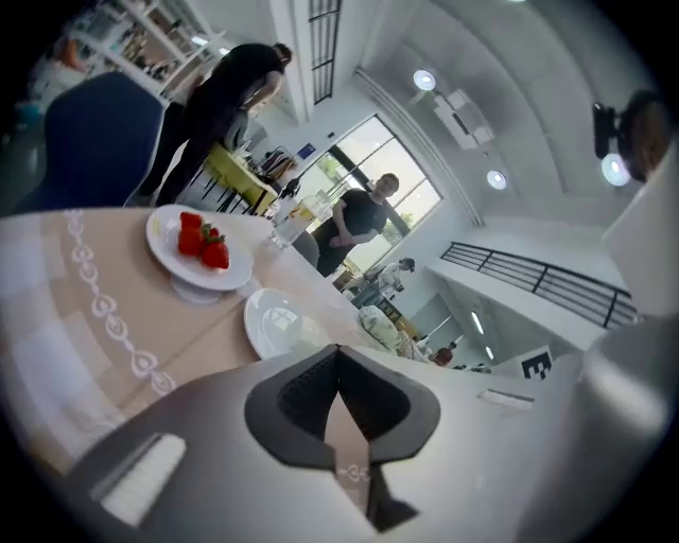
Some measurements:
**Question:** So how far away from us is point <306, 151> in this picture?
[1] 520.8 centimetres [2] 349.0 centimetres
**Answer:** 2

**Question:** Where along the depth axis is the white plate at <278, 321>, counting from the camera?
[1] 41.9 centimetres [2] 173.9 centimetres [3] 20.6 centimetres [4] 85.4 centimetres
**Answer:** 3

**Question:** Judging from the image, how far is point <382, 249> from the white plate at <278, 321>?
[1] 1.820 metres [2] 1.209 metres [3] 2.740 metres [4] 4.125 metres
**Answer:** 4

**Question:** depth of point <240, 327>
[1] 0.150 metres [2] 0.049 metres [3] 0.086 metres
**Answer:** 1

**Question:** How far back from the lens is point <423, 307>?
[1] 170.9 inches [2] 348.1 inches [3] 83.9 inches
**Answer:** 1

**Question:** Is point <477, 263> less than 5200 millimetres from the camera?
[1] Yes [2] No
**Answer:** 1

